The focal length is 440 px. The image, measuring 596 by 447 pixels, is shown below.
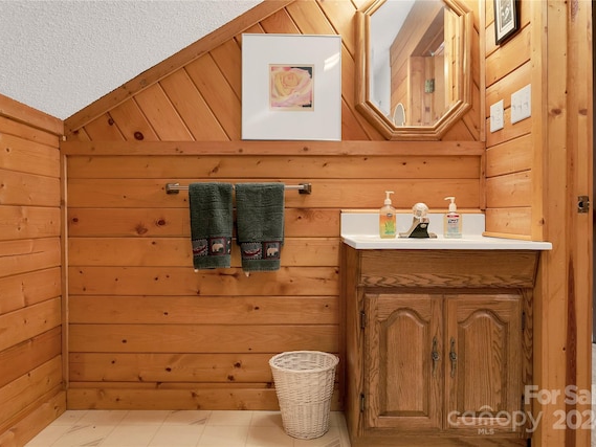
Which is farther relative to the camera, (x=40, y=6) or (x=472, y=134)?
(x=472, y=134)

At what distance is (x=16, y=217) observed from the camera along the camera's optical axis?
173 centimetres

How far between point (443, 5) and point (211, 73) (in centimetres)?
115

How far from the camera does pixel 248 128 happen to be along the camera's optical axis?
6.73ft

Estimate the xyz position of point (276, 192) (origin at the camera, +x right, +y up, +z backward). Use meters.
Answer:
(-0.10, 0.14, -1.96)

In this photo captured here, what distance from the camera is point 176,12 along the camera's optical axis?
6.12 feet

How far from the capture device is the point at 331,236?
207 centimetres

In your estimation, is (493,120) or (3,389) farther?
(493,120)

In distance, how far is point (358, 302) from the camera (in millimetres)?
1636

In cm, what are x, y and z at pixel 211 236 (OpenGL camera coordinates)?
(-38, -6, -192)

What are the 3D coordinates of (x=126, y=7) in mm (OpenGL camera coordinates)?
(-681, 855, -1730)

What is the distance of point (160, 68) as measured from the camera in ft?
6.73

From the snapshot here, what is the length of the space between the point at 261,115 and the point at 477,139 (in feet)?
3.37

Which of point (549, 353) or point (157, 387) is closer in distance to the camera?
point (549, 353)

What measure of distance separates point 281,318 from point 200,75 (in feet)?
3.99

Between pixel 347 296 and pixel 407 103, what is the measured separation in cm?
94

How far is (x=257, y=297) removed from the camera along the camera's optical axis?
2.07 meters

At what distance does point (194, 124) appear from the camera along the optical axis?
2074 millimetres

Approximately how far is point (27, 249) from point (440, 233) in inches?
71.1

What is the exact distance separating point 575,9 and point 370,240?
1.11 metres

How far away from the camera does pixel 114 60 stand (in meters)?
1.93
